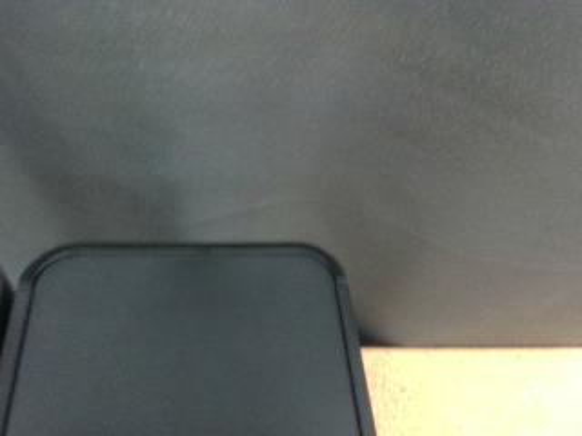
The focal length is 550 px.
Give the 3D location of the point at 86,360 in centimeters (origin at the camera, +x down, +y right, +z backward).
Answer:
(4.7, -7.0, -18.3)

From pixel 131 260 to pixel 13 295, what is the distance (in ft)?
0.135

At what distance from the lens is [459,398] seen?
20.52 inches

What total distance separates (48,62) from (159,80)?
0.162ft

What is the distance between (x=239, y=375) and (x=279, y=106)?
0.156m

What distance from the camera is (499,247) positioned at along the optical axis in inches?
14.76

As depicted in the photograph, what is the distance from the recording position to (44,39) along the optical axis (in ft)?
0.806

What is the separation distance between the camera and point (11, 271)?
0.402 metres

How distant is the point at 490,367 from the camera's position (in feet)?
1.790

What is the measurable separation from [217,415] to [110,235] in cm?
22.9

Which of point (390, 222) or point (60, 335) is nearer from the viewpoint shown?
point (60, 335)

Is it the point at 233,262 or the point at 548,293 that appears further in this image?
the point at 548,293

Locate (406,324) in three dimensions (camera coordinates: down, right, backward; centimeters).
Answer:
(9.6, 9.5, -49.9)

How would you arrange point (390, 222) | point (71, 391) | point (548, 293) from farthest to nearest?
1. point (548, 293)
2. point (390, 222)
3. point (71, 391)

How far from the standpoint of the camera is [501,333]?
1.683 ft

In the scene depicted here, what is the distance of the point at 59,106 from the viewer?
0.279 metres

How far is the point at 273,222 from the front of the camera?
385mm

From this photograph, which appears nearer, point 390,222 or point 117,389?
point 117,389

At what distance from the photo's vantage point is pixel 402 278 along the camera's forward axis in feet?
1.427

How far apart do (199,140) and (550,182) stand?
197 millimetres

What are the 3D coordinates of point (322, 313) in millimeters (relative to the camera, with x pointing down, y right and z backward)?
(36, 8, -207)

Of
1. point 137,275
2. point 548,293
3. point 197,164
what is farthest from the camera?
point 548,293

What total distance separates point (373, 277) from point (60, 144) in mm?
250
